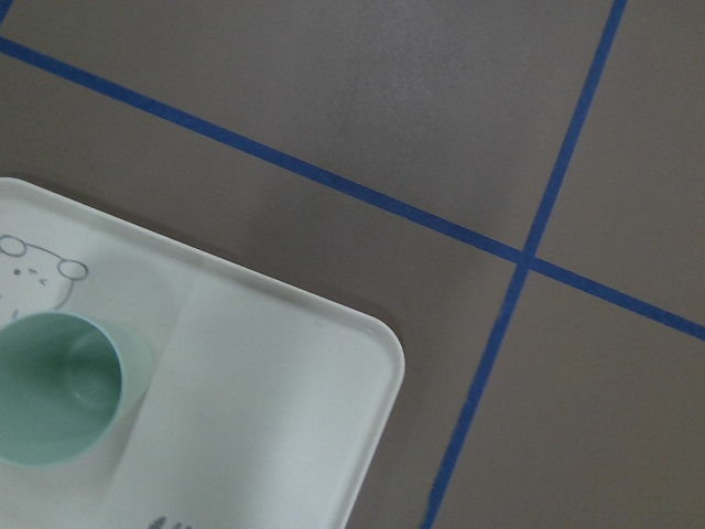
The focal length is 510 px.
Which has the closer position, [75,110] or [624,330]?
[75,110]

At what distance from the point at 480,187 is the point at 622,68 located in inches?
5.81

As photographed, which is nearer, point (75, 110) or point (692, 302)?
point (75, 110)

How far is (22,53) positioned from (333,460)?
342 millimetres

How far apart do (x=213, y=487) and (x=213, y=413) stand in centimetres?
4.7

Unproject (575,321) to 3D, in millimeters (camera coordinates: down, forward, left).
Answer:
(42, 365, -160)

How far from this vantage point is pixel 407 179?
0.360 meters

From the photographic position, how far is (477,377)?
1.162ft

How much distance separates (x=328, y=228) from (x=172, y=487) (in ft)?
0.643

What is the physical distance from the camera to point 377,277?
0.352 meters

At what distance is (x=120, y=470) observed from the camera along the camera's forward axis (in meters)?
0.322

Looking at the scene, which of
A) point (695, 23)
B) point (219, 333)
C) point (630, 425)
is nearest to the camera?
point (219, 333)

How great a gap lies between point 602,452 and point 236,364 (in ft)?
0.865

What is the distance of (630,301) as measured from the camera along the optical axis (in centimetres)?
37.0

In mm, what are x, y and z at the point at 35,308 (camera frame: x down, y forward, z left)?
(29, 324, 202)

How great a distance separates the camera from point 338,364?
341 mm

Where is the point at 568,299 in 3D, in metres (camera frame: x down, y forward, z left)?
(0.026, 0.366, -0.156)

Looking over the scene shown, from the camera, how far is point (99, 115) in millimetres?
341

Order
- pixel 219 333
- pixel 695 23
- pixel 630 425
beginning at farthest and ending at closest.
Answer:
pixel 695 23
pixel 630 425
pixel 219 333

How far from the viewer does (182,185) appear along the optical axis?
1.126 feet

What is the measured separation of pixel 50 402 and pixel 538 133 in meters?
0.368

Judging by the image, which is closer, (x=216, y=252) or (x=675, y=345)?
(x=216, y=252)

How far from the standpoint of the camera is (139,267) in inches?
13.09
